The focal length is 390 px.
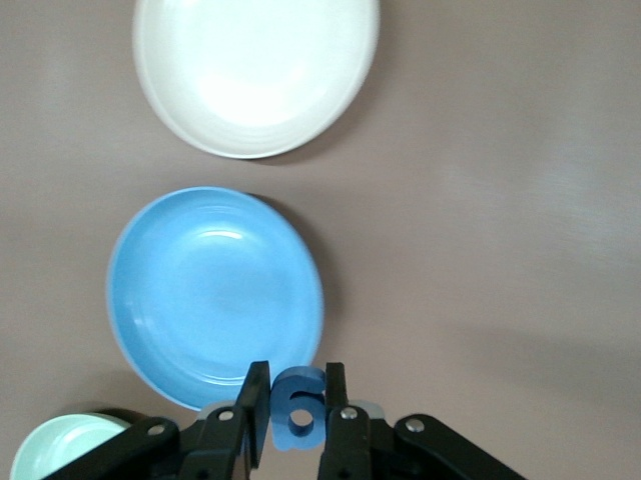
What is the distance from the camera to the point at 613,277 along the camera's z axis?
0.941 ft

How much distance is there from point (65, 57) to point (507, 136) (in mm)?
395

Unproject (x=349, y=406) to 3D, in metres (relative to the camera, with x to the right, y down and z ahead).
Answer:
(0.008, 0.051, 0.120)

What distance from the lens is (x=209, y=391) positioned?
35.8cm

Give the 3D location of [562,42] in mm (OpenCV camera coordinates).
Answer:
(170, -142, 273)

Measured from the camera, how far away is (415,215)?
31.1 cm

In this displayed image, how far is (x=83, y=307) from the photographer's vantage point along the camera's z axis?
0.393 m

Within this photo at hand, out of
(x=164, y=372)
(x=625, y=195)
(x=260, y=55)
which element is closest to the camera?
(x=625, y=195)

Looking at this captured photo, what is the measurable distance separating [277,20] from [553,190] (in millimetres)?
254

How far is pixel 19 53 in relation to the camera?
366 millimetres

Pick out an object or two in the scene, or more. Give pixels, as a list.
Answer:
- held blue letter (296,409)

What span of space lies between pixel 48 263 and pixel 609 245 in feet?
1.668

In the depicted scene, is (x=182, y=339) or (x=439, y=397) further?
(x=182, y=339)

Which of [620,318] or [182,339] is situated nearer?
[620,318]

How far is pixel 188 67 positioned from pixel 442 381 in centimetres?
34.4

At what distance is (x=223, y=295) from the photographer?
0.352 metres

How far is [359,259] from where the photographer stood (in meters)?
0.325

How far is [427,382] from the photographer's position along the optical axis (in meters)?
0.324
